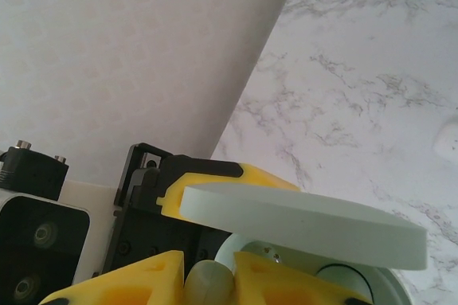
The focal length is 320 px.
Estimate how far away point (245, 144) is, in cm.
64.5
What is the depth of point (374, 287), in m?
0.079
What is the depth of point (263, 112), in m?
0.627
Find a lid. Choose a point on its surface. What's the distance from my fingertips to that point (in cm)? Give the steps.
Where the fingertips would meet: at (207, 265), depth ≈ 9.3 cm
Lid: at (342, 230), depth ≈ 5.7 cm
Ahead = object depth − fingertip depth = 5.7 − 9.3 = -3.6 cm
Right of the fingertips ≈ 2.4 cm
Down from the fingertips ≈ -2.0 cm
Total distance = √(ahead² + right² + down²) = √((-3.6)² + 2.4² + (-2.0)²) = 4.8 cm
